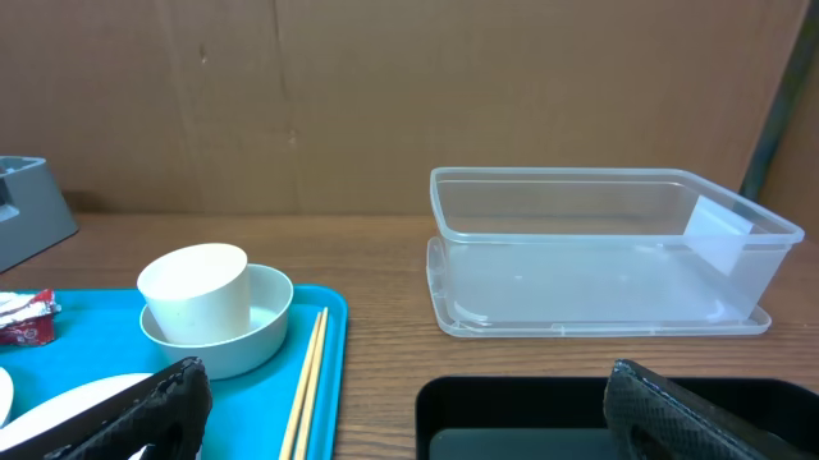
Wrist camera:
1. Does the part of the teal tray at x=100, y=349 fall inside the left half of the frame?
Yes
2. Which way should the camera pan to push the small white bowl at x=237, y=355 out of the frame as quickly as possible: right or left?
Right
